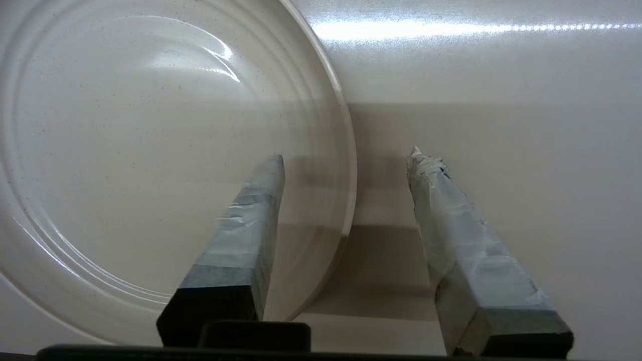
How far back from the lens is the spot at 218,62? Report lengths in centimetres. 14.1
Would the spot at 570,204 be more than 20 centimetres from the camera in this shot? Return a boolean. False
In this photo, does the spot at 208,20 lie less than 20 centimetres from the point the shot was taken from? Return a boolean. True
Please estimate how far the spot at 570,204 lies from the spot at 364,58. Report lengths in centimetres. 11.9
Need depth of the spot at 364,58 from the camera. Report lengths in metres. 0.140
